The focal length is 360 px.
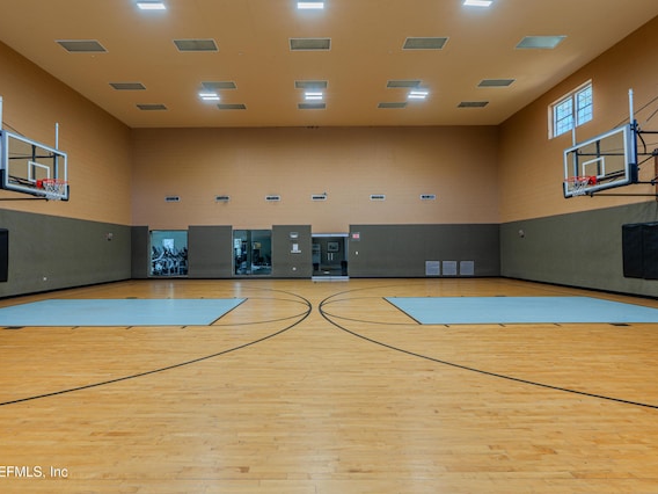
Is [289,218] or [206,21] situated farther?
[289,218]

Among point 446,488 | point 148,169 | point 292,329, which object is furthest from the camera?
point 148,169

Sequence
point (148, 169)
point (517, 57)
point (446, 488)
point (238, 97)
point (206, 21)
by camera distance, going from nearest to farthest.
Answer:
point (446, 488) < point (206, 21) < point (517, 57) < point (238, 97) < point (148, 169)

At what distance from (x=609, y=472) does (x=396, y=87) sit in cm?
1114

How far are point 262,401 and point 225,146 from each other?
13352 mm

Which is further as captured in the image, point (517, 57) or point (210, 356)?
point (517, 57)

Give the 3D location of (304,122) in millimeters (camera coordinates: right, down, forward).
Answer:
(-999, -4875, 14109)

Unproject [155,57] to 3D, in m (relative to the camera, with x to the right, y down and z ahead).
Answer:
(-4.46, -4.86, 9.07)

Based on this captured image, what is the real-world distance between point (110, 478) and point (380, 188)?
45.7ft

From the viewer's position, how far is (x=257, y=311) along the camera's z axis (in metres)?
6.99

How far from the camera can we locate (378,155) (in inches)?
584

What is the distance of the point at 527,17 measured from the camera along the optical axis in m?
8.04

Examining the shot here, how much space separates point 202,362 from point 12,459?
1844 millimetres

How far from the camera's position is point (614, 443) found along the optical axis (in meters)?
2.28

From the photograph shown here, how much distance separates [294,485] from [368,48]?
9538mm

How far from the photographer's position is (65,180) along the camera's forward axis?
934 centimetres

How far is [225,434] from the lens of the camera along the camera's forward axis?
231 cm

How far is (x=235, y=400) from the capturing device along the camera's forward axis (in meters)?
2.82

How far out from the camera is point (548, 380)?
3.34m

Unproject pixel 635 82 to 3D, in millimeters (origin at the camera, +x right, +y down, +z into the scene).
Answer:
(7157, -3842, 8812)

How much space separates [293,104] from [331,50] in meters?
3.53

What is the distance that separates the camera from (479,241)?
15019mm

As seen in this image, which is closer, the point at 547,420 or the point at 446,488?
the point at 446,488
